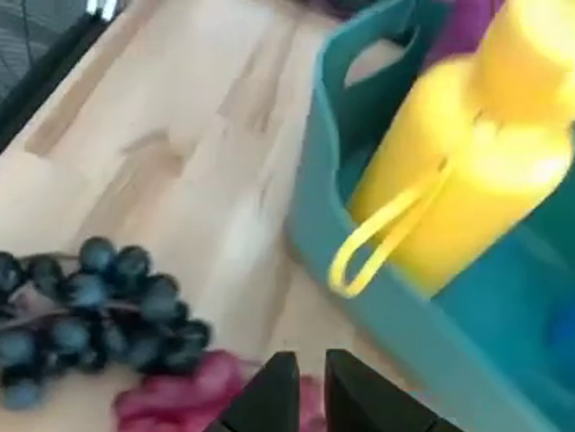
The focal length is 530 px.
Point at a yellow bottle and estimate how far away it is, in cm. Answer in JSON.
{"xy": [474, 155], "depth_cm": 19.7}
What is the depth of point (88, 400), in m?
0.260
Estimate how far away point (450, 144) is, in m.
0.199
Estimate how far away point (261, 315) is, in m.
0.303
